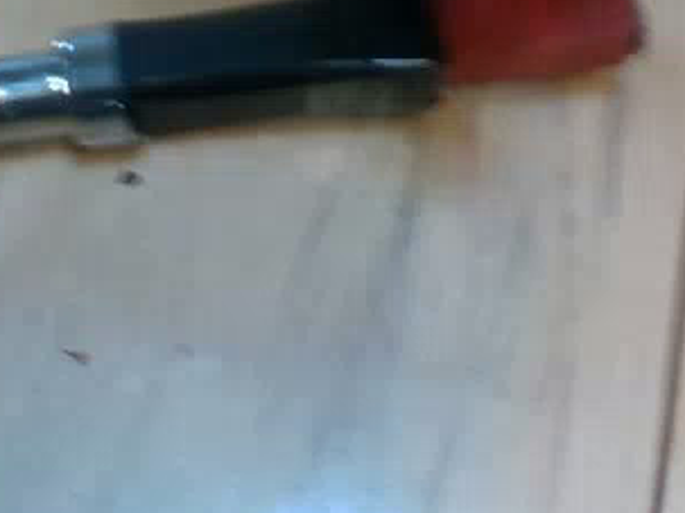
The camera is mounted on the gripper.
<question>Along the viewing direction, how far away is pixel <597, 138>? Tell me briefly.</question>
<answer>Pixel <597, 138> sits 320 mm from the camera.</answer>
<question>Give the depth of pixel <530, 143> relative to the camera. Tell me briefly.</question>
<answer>From where the picture was taken, pixel <530, 143> is about 318 mm away.</answer>
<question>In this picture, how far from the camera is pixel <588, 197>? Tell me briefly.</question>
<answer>The range from the camera to pixel <588, 197> is 314 mm.</answer>
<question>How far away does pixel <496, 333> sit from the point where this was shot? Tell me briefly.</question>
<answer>The camera is separated from pixel <496, 333> by 299 mm.</answer>
